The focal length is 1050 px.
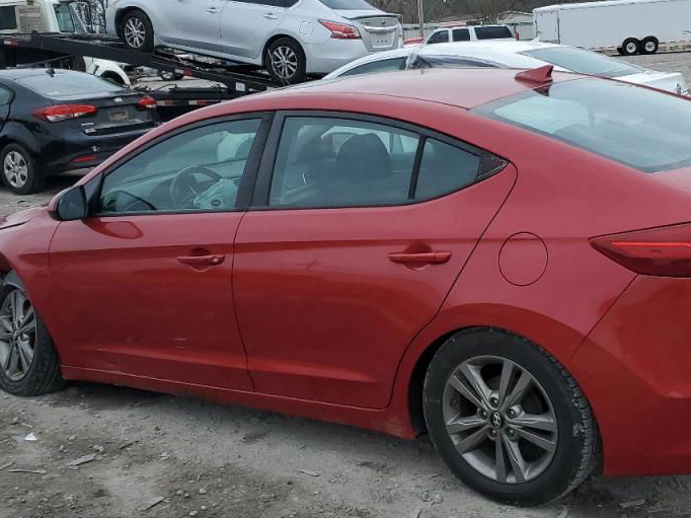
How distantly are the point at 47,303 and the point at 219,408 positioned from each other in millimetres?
1055

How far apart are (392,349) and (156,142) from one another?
5.81 feet

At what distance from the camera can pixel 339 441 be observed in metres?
4.91

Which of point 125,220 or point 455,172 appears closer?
point 455,172

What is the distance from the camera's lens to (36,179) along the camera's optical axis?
12.8 m

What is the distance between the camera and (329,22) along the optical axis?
14.4 meters

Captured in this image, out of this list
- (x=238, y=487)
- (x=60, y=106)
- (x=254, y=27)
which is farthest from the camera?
(x=254, y=27)

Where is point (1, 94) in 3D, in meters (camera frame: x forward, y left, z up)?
(13.04, 4.13, 1.97)

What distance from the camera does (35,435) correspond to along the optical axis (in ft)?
17.6

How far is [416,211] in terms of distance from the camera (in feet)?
13.2

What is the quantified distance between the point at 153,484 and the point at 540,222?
2.13 metres

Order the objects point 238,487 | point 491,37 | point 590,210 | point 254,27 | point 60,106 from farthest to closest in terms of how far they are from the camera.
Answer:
point 491,37 > point 254,27 > point 60,106 > point 238,487 > point 590,210

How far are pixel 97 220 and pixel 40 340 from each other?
0.87 meters

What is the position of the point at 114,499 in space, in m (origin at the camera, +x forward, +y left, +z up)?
(4.53, 0.98, -1.03)

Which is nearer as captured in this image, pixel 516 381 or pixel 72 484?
pixel 516 381

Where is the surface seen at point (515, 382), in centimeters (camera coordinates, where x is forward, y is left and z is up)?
(382, -63, -46)

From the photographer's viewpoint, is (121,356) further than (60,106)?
No

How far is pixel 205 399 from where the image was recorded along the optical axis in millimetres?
5048

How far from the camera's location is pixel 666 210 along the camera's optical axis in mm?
3440

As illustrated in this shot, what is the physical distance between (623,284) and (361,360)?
122cm

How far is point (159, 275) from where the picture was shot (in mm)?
4925

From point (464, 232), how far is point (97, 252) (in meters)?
2.15

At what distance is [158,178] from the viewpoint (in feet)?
16.8
